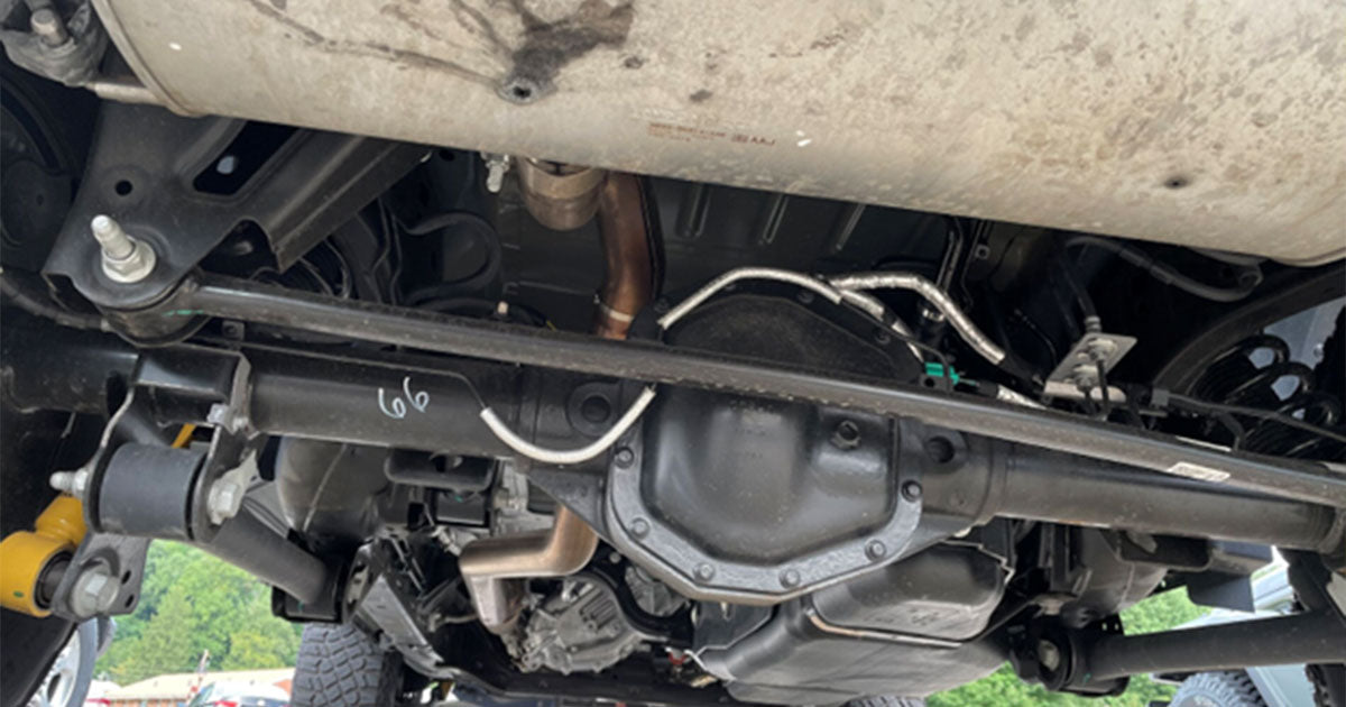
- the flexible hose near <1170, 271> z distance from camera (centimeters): 111
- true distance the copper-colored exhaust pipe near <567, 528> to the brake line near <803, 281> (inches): 17
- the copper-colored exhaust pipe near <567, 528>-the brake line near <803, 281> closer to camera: brake line
